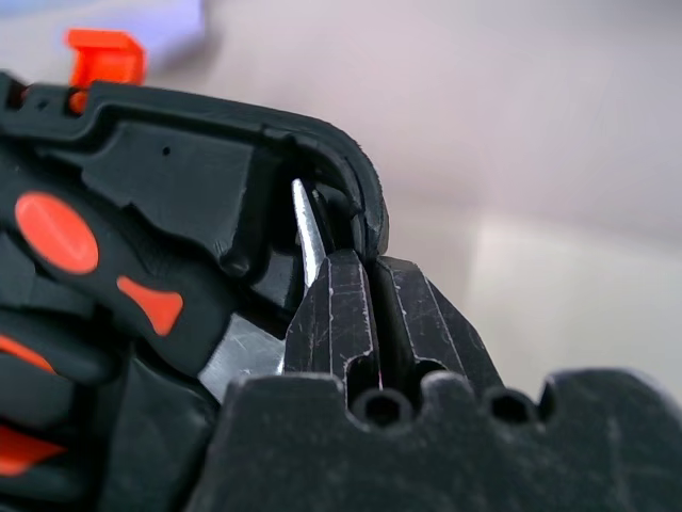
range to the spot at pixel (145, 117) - 137 millimeters.
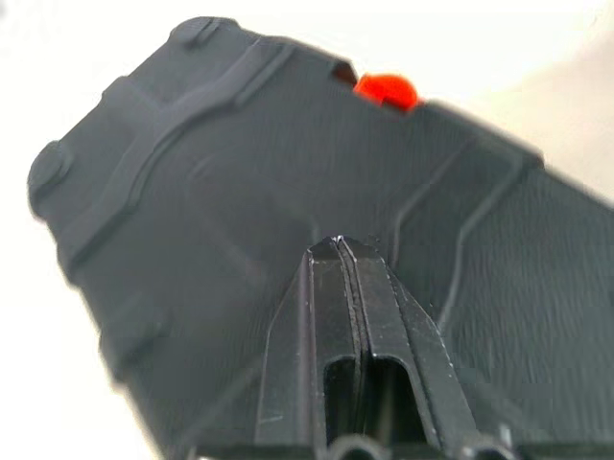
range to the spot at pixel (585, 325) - 82 millimeters.
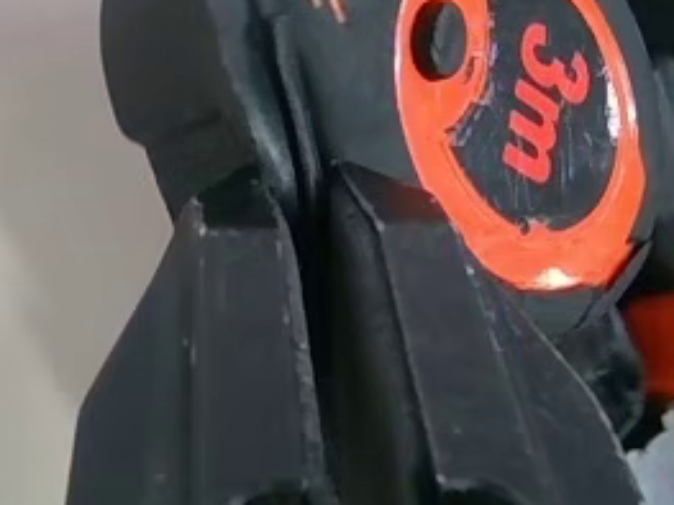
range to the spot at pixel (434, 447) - 65 millimeters.
